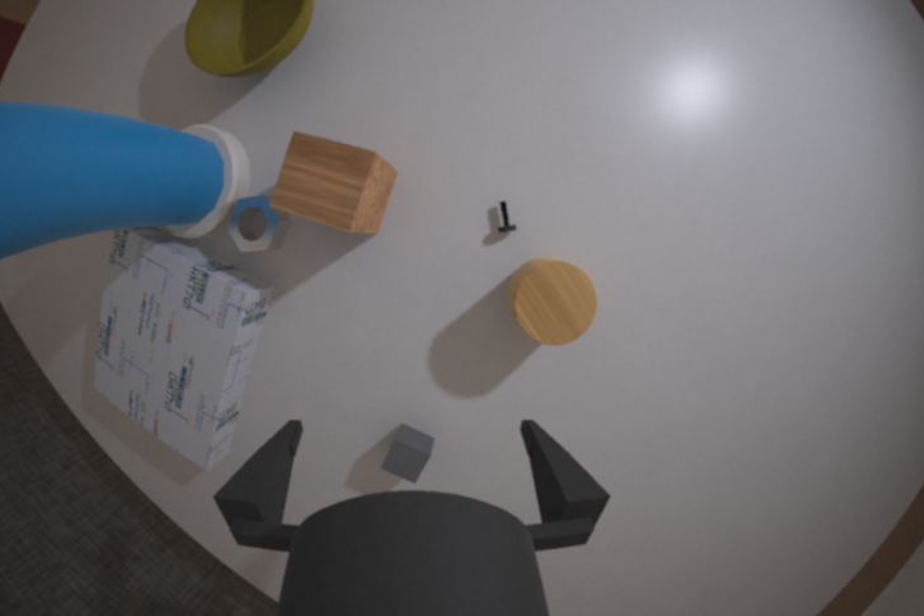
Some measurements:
Question: Using the camera on the wrist, should the hand be nudged up or down to point right at the block @ (334, 184)?
Answer: Up.

Question: What's the forward offset of the block @ (334, 184) from the fingertips along the tool axis?
Answer: 9.3 centimeters.

Question: Current distance from fingertips to the bolt?
Answer: 15.2 centimeters.

Question: quick check: the block @ (334, 184) left or right of the tool tip
Answer: Left.

Question: Check whether the nut sits less than 41 centimeters away from the jaw tips.
Answer: Yes.

Question: Under 8 centimeters from my fingertips to the cube @ (408, 453)?
Answer: No.

Question: If the gripper were to line up with the box @ (177, 340), would it shift left or right?
Answer: Left.

